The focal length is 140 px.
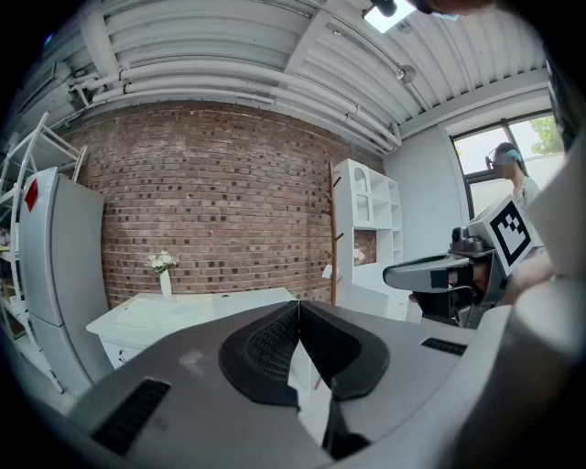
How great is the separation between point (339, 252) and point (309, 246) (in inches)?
11.65

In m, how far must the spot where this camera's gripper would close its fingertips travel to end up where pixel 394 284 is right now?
0.115

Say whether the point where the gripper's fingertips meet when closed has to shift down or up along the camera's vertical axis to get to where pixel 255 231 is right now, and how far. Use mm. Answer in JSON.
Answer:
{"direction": "up", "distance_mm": 71}

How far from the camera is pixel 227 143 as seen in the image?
101.7 centimetres

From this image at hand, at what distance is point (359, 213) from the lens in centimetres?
120.1

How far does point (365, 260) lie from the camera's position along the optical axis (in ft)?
5.146

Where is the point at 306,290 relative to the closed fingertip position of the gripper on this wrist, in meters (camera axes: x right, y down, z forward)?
(0.099, 0.498, 1.160)

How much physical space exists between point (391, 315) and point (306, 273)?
0.805 metres

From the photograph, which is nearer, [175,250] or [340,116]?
[175,250]

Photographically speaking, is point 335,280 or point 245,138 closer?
point 335,280

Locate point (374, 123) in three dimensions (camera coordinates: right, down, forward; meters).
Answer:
(0.954, -1.322, 1.258)

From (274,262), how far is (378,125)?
1.980 m

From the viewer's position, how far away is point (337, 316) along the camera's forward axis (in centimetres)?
7.6

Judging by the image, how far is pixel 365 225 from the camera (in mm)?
1197

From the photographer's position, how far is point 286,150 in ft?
4.099

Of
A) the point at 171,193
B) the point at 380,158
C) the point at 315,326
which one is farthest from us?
the point at 380,158

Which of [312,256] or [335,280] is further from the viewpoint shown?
[312,256]

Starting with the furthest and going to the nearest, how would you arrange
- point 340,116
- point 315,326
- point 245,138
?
point 340,116, point 245,138, point 315,326

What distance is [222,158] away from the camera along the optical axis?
100.0 cm

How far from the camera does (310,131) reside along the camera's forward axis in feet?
4.565

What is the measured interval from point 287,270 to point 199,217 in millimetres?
851

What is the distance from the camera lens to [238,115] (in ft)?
3.462

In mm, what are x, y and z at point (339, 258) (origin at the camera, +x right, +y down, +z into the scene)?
(425, 244, 1287)

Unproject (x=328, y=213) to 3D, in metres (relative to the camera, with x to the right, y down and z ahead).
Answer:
(0.347, -0.206, 1.420)

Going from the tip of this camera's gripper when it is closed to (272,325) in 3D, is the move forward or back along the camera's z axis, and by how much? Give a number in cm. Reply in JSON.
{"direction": "back", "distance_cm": 4.0}

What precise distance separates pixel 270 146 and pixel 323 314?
4.717 ft

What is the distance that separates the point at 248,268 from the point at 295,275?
0.423 m
